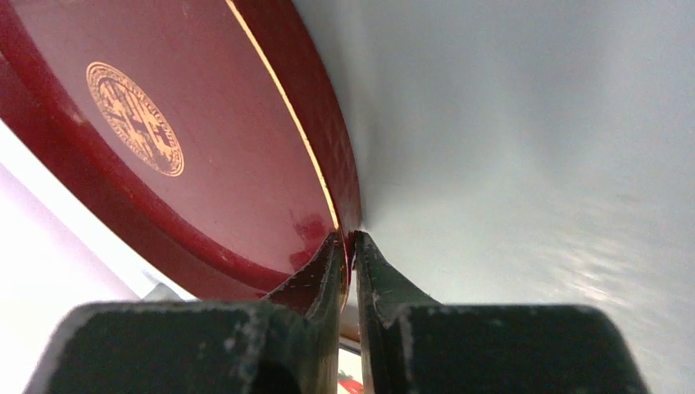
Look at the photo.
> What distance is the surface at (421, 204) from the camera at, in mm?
123 mm
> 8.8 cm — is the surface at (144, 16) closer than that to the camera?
No
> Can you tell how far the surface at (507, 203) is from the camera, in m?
0.104 m
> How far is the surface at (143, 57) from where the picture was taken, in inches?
6.7 in
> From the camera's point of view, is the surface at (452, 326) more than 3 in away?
No
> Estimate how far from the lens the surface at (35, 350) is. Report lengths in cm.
62.6 cm
